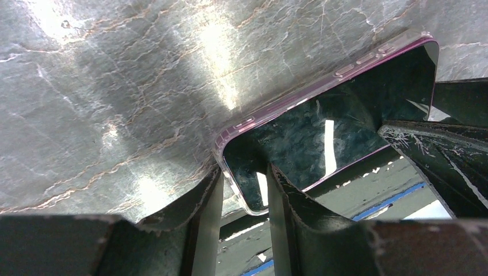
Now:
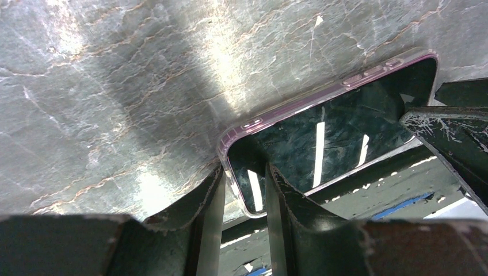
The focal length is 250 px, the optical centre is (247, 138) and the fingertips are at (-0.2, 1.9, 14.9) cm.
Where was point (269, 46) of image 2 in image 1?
[281, 21]
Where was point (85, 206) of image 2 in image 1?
[99, 193]
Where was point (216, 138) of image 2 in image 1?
[229, 120]
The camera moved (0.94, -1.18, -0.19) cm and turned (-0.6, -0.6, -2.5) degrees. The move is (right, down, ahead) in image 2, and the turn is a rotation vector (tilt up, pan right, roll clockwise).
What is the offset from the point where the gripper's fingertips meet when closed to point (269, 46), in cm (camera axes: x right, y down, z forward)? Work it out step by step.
Match in image 1: (281, 21)
Lens distortion: small
With the camera's turn undone = (281, 21) rotated by (0.6, 0.6, 2.5) degrees = (289, 19)
Parallax in y = 19 - 46 = -27 px
Pixels from centre = 19 - 138 = -119 px
Depth = (focal length × move down - pixels from centre × move ahead) / parallax = (250 × (-1.18) - (-119) × (-0.19)) / (-27) = (-295 - 22.61) / (-27) = -317.61 / (-27) = 11.8 cm
Right of the camera = (x - centre x) × depth / focal length = (269 - 247) × 11.8 / 250 = 1.0 cm
Down from the camera = (y - centre y) × depth / focal length = (46 - 138) × 11.8 / 250 = -4.3 cm
From the fingertips = (right, down, depth) - fingertips = (1.0, -4.3, 11.8) - (-0.2, 1.9, 14.9) = (1.2, -6.2, -3.1) cm
Would closing now pinch that exact spot? no
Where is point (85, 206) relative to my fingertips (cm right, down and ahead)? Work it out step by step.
Match in image 1: (99, 193)
Lens distortion: small
With the camera's turn undone = (99, 193) rotated by (0.6, 0.6, 2.5) degrees = (101, 184)
Parallax in y = 184 - 206 = -22 px
Pixels from centre = 184 - 138 = 46 px
Depth = (focal length × move down - pixels from centre × move ahead) / parallax = (250 × (-1.18) - 46 × (-0.19)) / (-22) = (-295 - (-8.74)) / (-22) = -286.26 / (-22) = 13.0 cm
Right of the camera ≈ -8.6 cm
Down from the camera ≈ 3.6 cm
From the fingertips = (right, down, depth) - fingertips = (-8.6, 3.6, 13.0) - (-0.2, 1.9, 14.9) = (-8.4, 1.7, -1.9) cm
Would closing now pinch that exact spot? no
